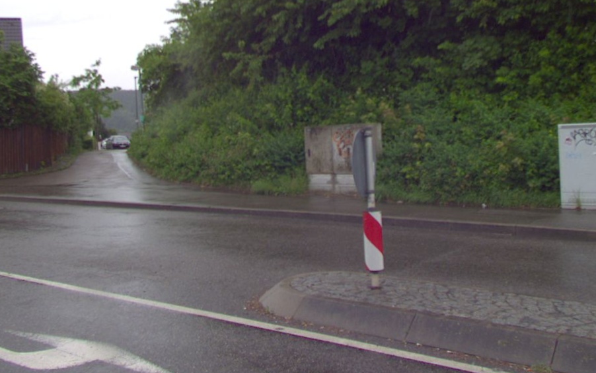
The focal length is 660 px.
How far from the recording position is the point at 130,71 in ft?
92.5

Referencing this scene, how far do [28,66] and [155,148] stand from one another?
544 centimetres

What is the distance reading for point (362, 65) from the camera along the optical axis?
17739mm

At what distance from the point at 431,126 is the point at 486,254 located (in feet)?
9.46

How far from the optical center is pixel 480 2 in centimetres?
1485

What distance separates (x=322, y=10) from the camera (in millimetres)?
17701

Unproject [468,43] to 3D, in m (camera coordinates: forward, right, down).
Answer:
(15.31, 3.96, -3.23)

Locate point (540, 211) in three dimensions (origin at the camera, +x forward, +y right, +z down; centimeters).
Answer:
(1267, 454, 44)

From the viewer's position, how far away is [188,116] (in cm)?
2299

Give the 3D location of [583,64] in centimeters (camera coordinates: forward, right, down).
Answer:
(1579, 678, -284)

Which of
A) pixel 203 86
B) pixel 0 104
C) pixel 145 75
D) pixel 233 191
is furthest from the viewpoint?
pixel 145 75

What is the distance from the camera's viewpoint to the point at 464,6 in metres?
15.6

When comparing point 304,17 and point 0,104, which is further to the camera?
point 0,104

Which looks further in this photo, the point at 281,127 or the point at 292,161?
the point at 281,127

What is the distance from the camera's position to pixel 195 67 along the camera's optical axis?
26.3 metres

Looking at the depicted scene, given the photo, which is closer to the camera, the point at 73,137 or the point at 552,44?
the point at 552,44

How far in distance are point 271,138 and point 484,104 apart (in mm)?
5183

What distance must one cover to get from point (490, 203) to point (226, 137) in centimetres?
758

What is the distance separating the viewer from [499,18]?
15.2 m

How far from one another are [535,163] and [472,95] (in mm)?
2977

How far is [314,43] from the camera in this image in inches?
727

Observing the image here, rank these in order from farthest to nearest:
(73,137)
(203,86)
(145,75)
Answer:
(73,137) > (145,75) > (203,86)

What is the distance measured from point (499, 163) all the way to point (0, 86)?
16.4m
